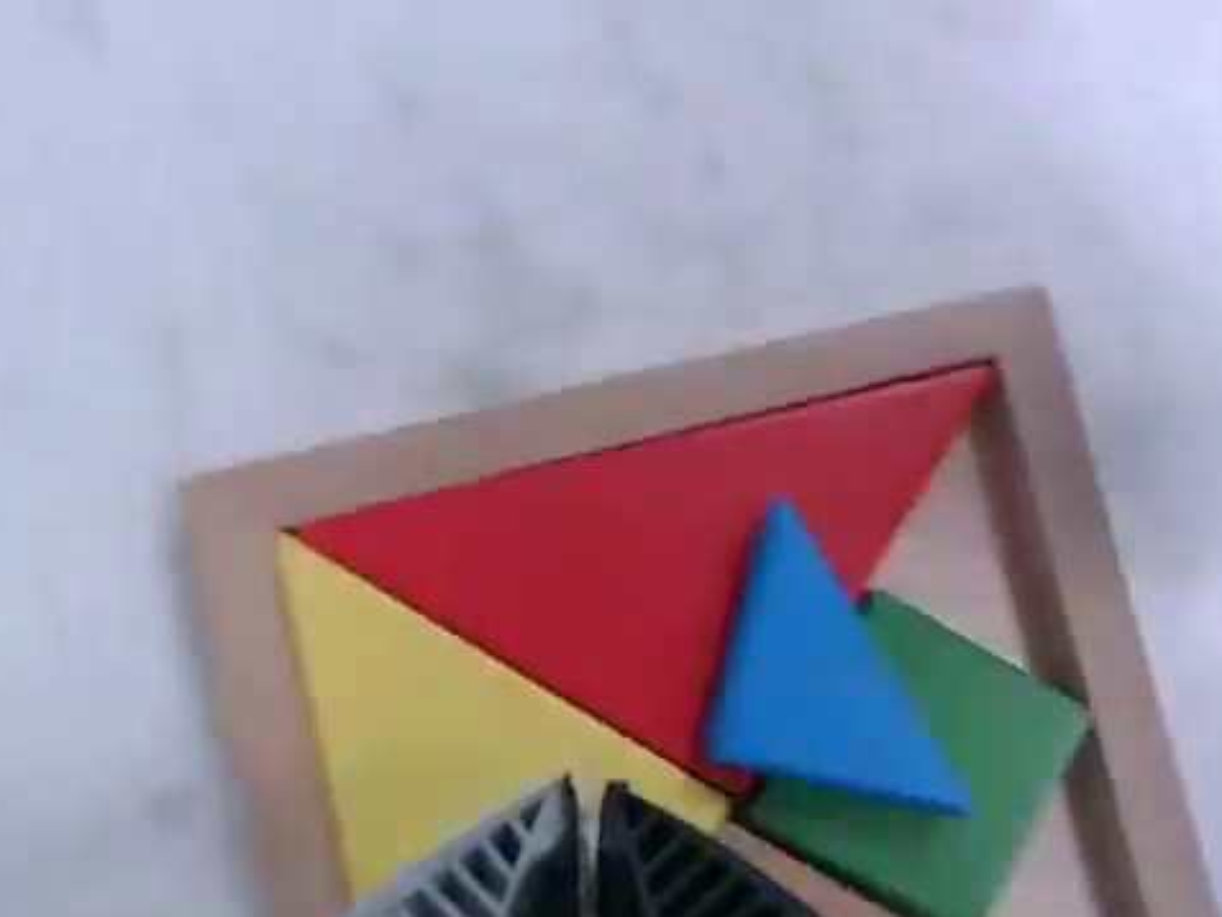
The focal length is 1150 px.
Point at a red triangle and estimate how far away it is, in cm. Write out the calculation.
Location: (595, 549)
Opposite edges: (642, 441), (722, 788)
Apparent span = √((722 − 642)² + (788 − 441)²) = 356 px
True span ≈ 4.5 cm
Depth = focal length × true span / apparent span = 1150 × 4.5 / 356 = 14.5 cm
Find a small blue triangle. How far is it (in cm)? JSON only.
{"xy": [810, 677], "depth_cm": 14.0}
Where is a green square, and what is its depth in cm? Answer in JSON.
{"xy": [997, 731], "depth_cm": 14.7}
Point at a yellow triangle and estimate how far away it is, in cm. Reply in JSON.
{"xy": [400, 731], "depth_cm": 14.0}
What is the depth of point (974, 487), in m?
0.157
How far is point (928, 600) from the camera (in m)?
0.156
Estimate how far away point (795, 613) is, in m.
0.141
